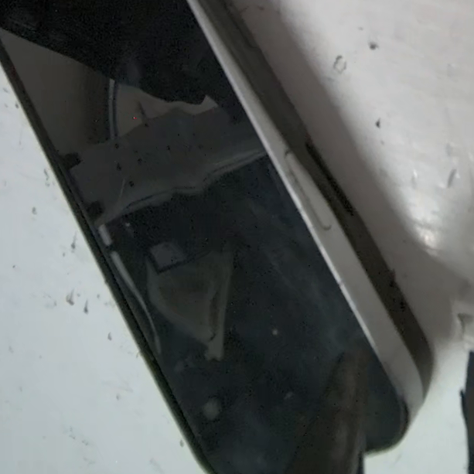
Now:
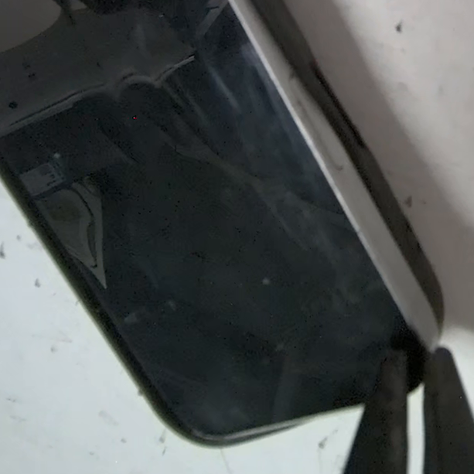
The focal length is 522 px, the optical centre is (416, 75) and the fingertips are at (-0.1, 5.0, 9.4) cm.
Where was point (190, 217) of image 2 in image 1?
[217, 275]
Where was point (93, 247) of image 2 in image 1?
[149, 305]
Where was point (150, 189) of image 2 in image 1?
[193, 254]
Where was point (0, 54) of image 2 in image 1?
[95, 147]
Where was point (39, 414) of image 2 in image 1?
[105, 458]
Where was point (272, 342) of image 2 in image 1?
[283, 390]
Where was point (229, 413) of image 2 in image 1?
[254, 462]
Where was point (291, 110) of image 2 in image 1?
[284, 178]
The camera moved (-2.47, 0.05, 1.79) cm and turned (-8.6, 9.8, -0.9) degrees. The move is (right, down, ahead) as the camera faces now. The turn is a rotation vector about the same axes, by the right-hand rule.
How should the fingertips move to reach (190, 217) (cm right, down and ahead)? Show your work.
In image 1: (217, 275)
Lens distortion: small
With the camera's turn undone = (217, 275) rotated by (8.6, -9.8, 0.9) degrees = (116, 198)
Parallax in x = 116 − 190 = -74 px
Pixels from centre = 116 − 416 = -300 px
Depth = (focal length × move right − pixels from centre × move ahead) / parallax = (522 × (-2.47) − (-300) × 1.79) / (-74) = (-1289.34 − (-537)) / (-74) = -752.34 / (-74) = 10.2 cm
Right of the camera ≈ -4.4 cm
Down from the camera ≈ 2.6 cm
Offset = (right, down, depth) − fingertips = (-4.4, 2.6, 10.2) − (-0.1, 5.0, 9.4) = (-4.3, -2.4, 0.8) cm
Between the fingers? no
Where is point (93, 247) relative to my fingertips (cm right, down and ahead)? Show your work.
In image 1: (149, 305)
Lens distortion: small
With the camera's turn undone = (149, 305) rotated by (8.6, -9.8, 0.9) degrees = (40, 231)
Parallax in x = 40 − 93 = -53 px
Pixels from centre = 40 − 416 = -376 px
Depth = (focal length × move right − pixels from centre × move ahead) / parallax = (522 × (-2.47) − (-376) × 1.79) / (-53) = (-1289.34 − (-673.04)) / (-53) = -616.3 / (-53) = 11.6 cm
Right of the camera ≈ -7.2 cm
Down from the camera ≈ 3.6 cm
Offset = (right, down, depth) − fingertips = (-7.2, 3.6, 11.6) − (-0.1, 5.0, 9.4) = (-7.1, -1.4, 2.2) cm
Between the fingers? no
